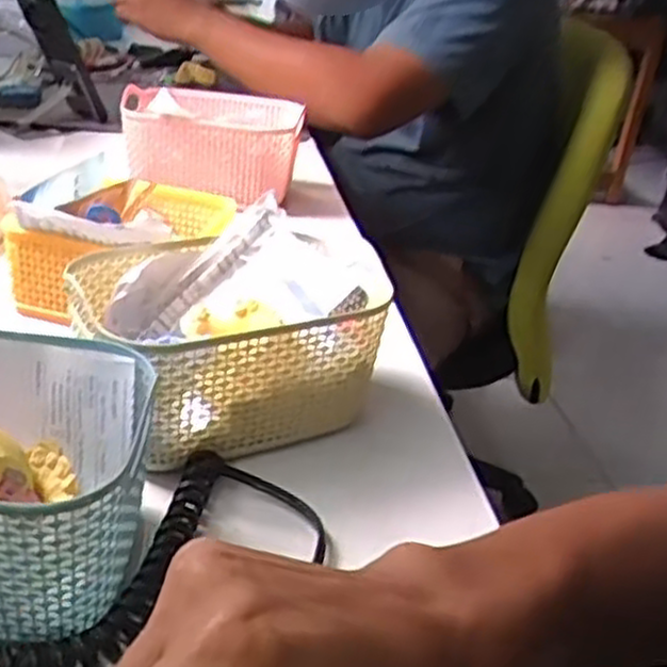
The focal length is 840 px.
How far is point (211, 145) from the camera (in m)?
0.77
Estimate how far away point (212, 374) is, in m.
0.43
